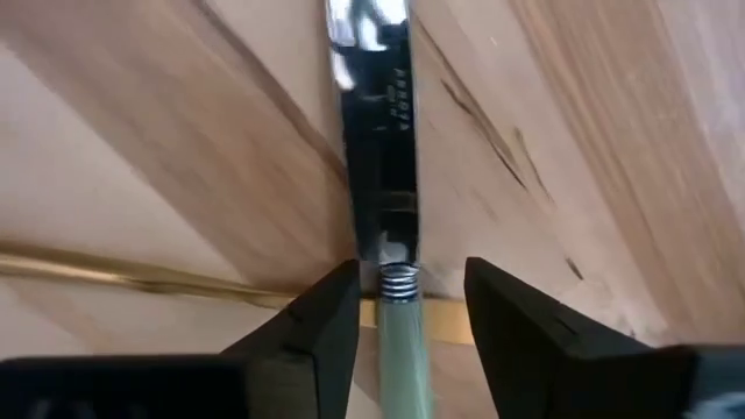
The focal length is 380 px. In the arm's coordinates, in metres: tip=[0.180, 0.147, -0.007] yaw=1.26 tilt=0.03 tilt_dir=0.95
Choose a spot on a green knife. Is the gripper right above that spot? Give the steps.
Green knife: at (396, 339)
Spot straight below the gripper: (416, 274)
Error right in the image ~ -0.006 m
Error up in the image ~ -0.021 m
Image right, in the arm's axes = (cos(yaw), sin(yaw)) = (cos(1.26), sin(1.26)) = (0.306, 0.952)
Image up, in the arm's axes = (-sin(yaw), cos(yaw)) = (-0.952, 0.306)
Move = error right * image right + error up * image up = -0.006 * (0.306, 0.952) + (-0.021) * (-0.952, 0.306) = (0.018, -0.012) m
Target = tip + move = (0.180, 0.147) + (0.018, -0.012) = (0.198, 0.135) m
Length of the move = sqrt(0.018**2 + (-0.012)**2) = 0.022 m
Lined up (within 0.02 m)? 0.022 >= 0.02, so no
